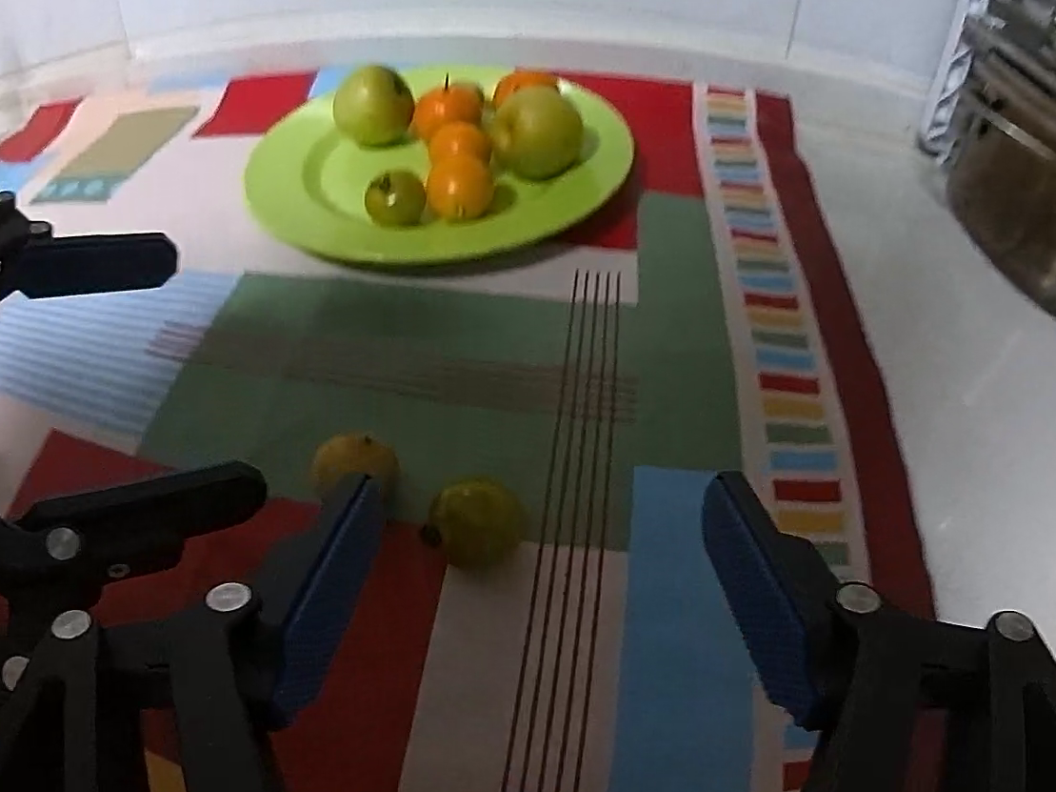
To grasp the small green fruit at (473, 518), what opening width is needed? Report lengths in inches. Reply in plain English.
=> Something like 1.1 in.
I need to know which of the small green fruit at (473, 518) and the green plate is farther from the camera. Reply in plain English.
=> The green plate is more distant.
